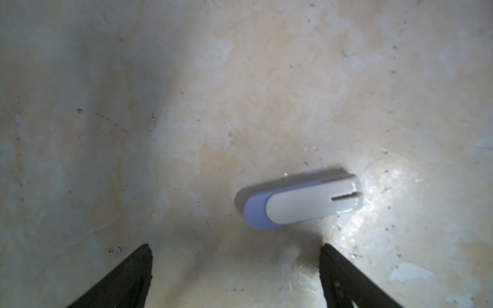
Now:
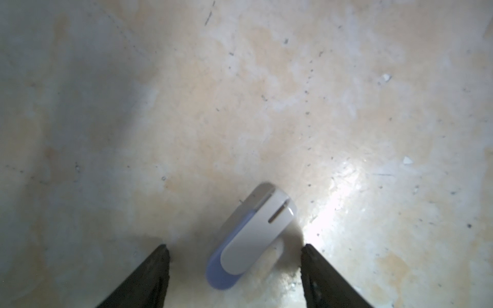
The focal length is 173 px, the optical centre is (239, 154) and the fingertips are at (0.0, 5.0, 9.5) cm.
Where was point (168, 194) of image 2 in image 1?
[233, 149]
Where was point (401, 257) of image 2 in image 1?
[490, 246]
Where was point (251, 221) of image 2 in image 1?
[313, 188]
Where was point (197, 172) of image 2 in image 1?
[263, 130]
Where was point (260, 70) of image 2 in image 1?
[343, 23]
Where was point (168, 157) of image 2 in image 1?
[236, 113]
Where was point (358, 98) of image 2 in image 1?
[461, 55]
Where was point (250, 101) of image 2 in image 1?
[328, 57]
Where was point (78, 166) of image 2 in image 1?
[154, 117]
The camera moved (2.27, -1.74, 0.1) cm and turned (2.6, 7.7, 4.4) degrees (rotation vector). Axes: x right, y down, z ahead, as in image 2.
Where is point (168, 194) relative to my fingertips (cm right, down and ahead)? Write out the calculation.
Same point in image 1: (233, 149)
Lens distortion: small
With the camera's turn undone = (233, 149) rotated by (-2.6, -7.7, -4.4) degrees = (209, 158)
Parallax in x = 209 - 168 = 41 px
Pixels from centre = 209 - 239 = -30 px
Depth = (focal length * move right - pixels from centre * move ahead) / parallax = (173 * 2.27 - (-30) * 0.1) / 41 = (392.71 - (-3)) / 41 = 395.71 / 41 = 9.7 cm
Right of the camera = (x - centre x) * depth / focal length = (168 - 239) * 9.7 / 173 = -4.0 cm
Down from the camera = (y - centre y) * depth / focal length = (194 - 154) * 9.7 / 173 = 2.2 cm
From the fingertips = (right, down, depth) - fingertips = (-4.0, 2.2, 9.7) - (0.0, 5.0, 9.5) = (-4.0, -2.8, 0.2) cm
If I closed now, would that point be between the fingertips? no
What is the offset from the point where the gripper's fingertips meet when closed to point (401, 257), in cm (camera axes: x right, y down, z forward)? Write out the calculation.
Same point in image 1: (490, 246)
Lens distortion: small
With the camera's turn undone = (490, 246) rotated by (-2.6, -7.7, -4.4) degrees = (438, 224)
Parallax in x = 438 - 401 = 37 px
Pixels from centre = 438 - 239 = 199 px
Depth = (focal length * move right - pixels from centre * move ahead) / parallax = (173 * 2.27 - 199 * 0.1) / 37 = (392.71 - 19.9) / 37 = 372.81 / 37 = 10.1 cm
Right of the camera: about 9.5 cm
Down from the camera: about 5.7 cm
From the fingertips = (right, down, depth) - fingertips = (9.5, 5.7, 10.1) - (0.0, 5.0, 9.5) = (9.5, 0.7, 0.6) cm
If I closed now, would that point be between the fingertips? no
